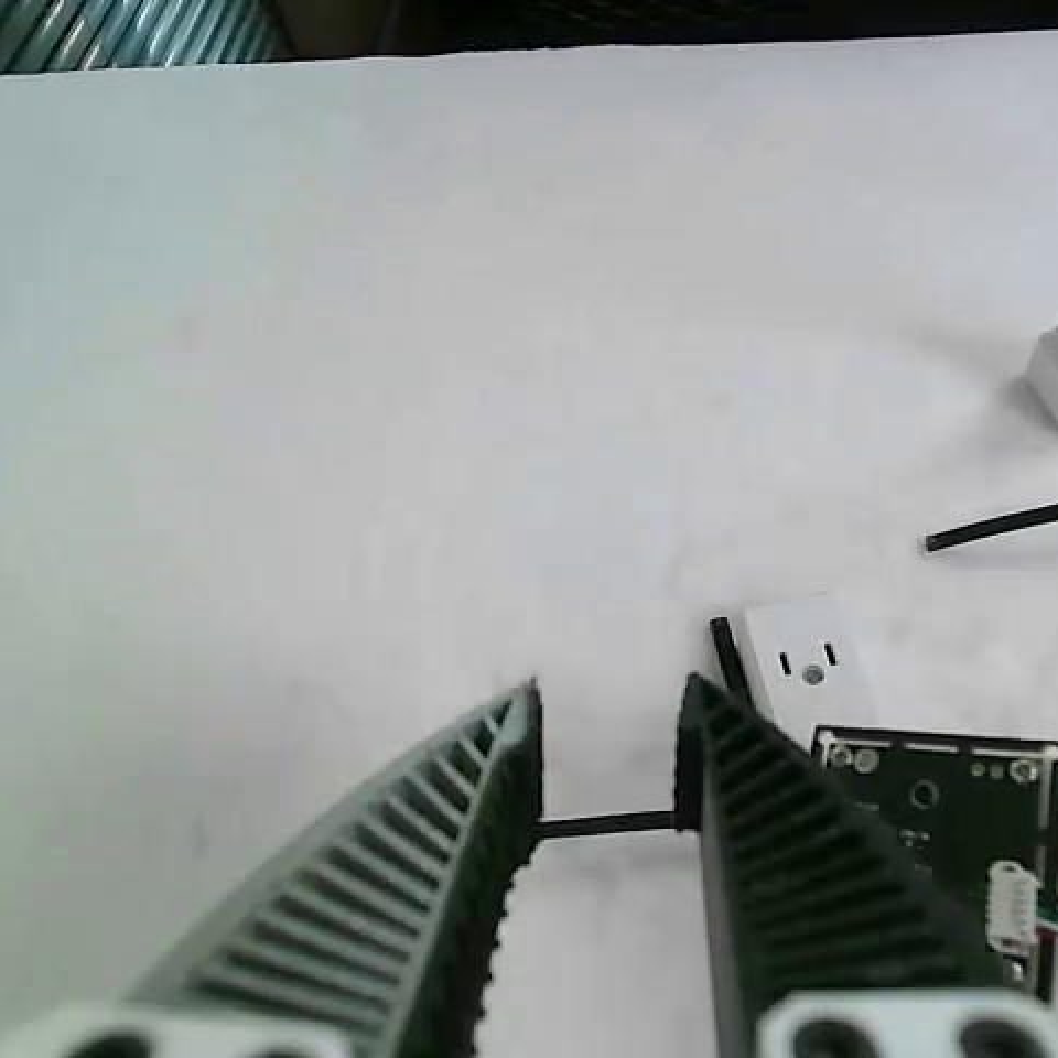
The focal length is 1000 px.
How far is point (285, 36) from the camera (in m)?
0.735
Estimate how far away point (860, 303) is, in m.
0.298
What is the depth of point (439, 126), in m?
0.353
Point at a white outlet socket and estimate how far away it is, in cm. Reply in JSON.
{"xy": [801, 660], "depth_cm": 24.5}
